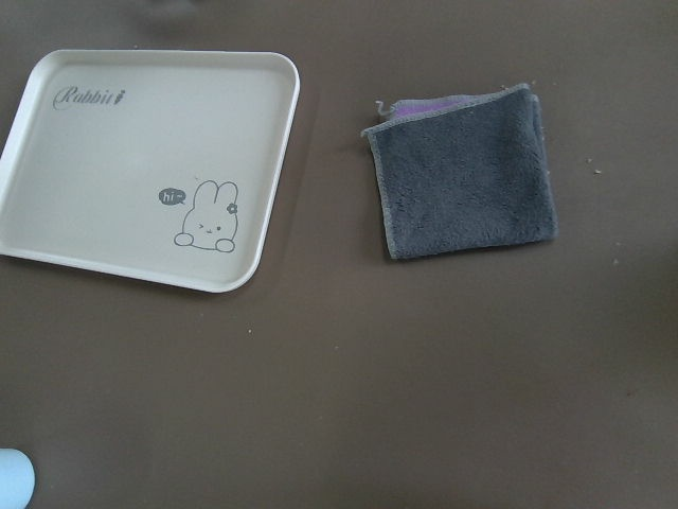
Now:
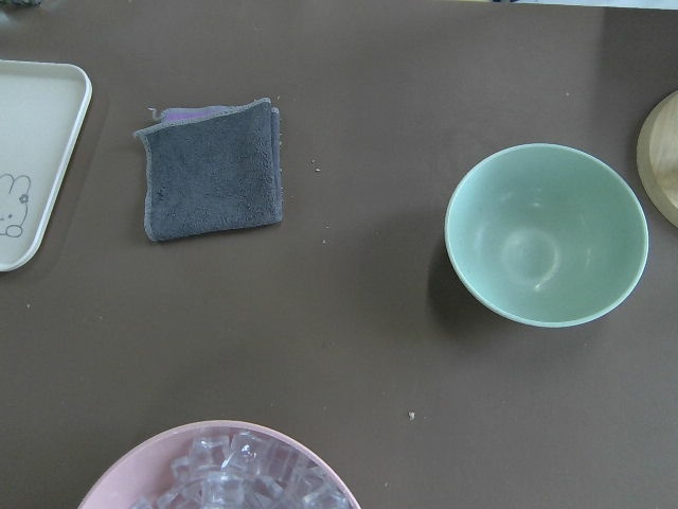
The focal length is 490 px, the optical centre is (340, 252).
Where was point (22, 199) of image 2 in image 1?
[230, 209]
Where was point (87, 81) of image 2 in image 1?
[295, 70]
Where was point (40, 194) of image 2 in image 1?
[251, 203]
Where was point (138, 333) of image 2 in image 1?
[386, 368]
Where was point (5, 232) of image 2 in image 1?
[215, 247]
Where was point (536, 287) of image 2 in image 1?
out of view
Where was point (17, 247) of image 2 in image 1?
[231, 264]
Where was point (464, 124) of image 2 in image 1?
out of view
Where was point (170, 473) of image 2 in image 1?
out of view
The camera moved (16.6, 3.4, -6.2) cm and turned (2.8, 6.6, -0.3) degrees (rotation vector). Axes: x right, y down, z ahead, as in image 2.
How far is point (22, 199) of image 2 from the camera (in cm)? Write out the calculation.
In image 1: (230, 209)
Lens distortion: small
Without the rotation = (230, 209) rotated by (-2.8, -6.6, 0.3) degrees = (169, 231)
Shift in x = 169 − 22 = 147 px
Pixels from centre = 169 − 340 = -171 px
Depth = (focal length × move right − pixels from centre × move ahead) ÷ shift = (490 × 16.6 − (-171) × (-6.2)) ÷ 147 = (8134 − 1060.2) ÷ 147 = 7073.8 ÷ 147 = 48.1 cm
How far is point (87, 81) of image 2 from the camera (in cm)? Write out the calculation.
In image 1: (295, 70)
Lens distortion: small
Without the rotation = (295, 70) rotated by (-2.8, -6.6, 0.3) degrees = (239, 94)
Shift in x = 239 − 87 = 152 px
Pixels from centre = 239 − 340 = -101 px
Depth = (focal length × move right − pixels from centre × move ahead) ÷ shift = (490 × 16.6 − (-101) × (-6.2)) ÷ 152 = (8134 − 626.2) ÷ 152 = 7507.8 ÷ 152 = 49.4 cm
